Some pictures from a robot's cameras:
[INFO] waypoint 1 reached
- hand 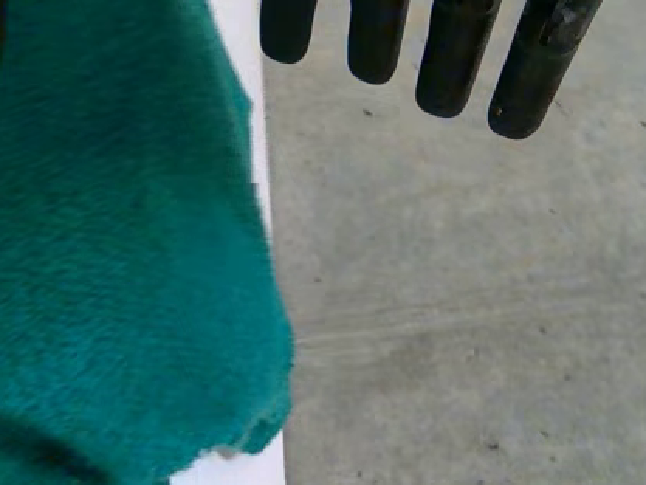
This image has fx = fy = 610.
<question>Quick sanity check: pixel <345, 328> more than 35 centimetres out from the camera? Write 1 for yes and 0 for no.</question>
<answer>1</answer>
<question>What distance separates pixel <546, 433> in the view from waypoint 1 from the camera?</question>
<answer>Approximately 43.5 centimetres</answer>
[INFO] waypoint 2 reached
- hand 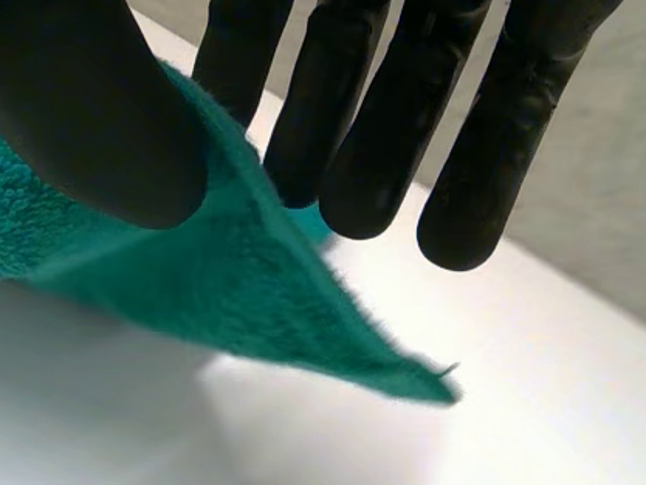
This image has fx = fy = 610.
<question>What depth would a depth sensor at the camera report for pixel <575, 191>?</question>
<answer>Approximately 60.3 centimetres</answer>
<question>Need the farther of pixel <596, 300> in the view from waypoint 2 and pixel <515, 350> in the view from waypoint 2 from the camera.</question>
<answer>Pixel <596, 300> in the view from waypoint 2</answer>
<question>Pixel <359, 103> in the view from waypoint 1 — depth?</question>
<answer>Approximately 59.0 centimetres</answer>
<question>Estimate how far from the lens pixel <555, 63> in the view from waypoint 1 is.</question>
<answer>Approximately 12.6 centimetres</answer>
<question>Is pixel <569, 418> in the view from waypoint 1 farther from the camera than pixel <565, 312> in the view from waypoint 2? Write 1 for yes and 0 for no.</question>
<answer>0</answer>
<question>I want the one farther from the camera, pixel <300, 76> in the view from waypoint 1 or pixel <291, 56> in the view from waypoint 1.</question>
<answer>Pixel <300, 76> in the view from waypoint 1</answer>
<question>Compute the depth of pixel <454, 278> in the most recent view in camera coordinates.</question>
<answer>Approximately 51.8 centimetres</answer>
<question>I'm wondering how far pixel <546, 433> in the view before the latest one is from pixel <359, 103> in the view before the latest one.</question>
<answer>Approximately 33.0 centimetres</answer>
